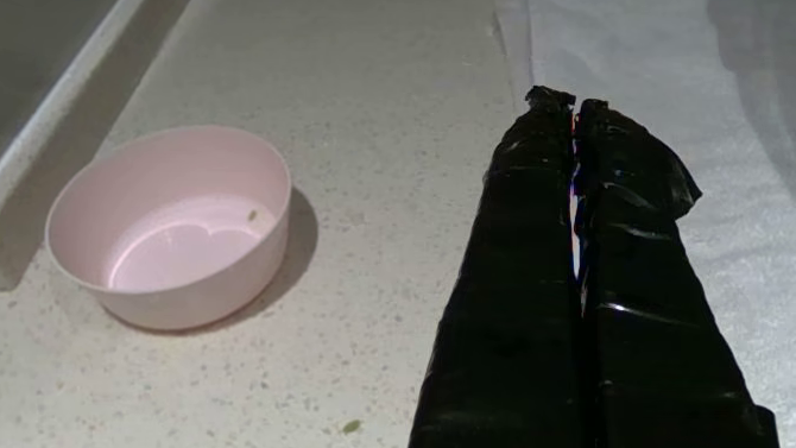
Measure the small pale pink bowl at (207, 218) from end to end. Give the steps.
Actual size ≈ 11.3 cm
Edges: (59, 269), (290, 191)
Size in pixels = √((290 - 59)² + (269 - 191)²) = 244 px
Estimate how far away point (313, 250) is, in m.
0.415
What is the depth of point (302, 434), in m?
0.341
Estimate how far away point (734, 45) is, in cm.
52.3
